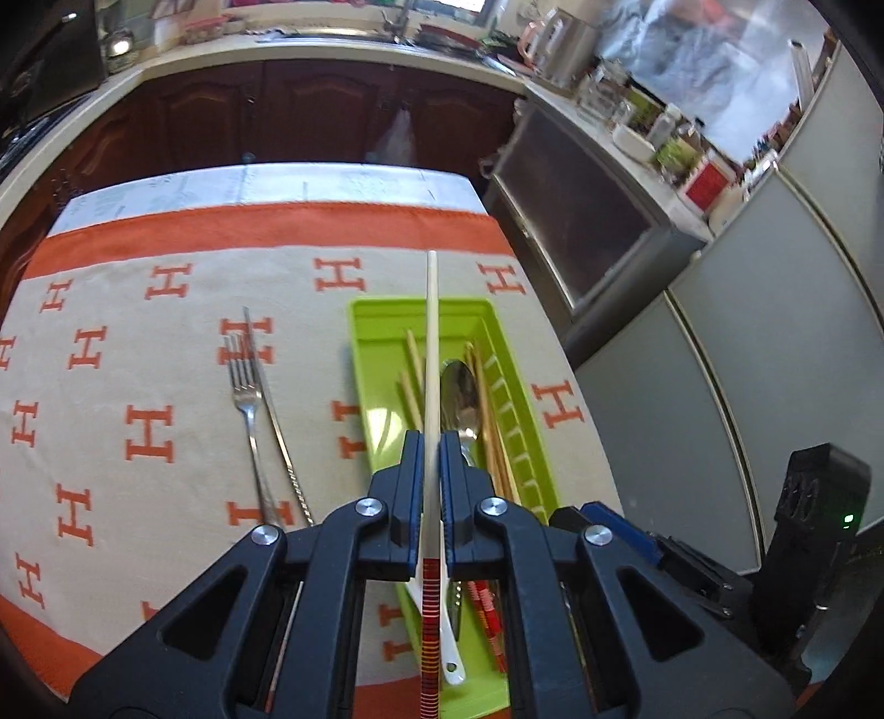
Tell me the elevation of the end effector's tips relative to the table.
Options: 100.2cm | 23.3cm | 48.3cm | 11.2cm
11.2cm
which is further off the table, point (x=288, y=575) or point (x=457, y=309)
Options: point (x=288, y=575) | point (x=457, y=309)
point (x=288, y=575)
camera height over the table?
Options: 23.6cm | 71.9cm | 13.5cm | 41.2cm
23.6cm
